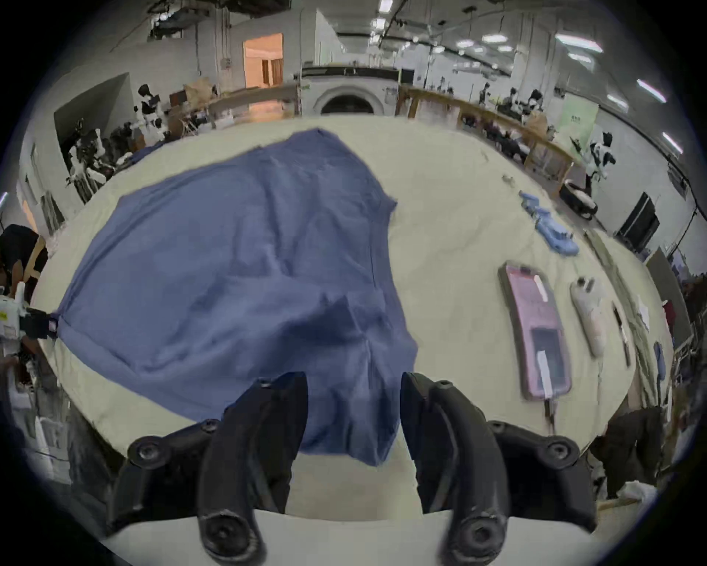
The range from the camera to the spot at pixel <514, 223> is twenty-nine centimetres.
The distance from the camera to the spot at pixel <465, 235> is twenty-five centimetres.
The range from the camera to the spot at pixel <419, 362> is fifteen centimetres.
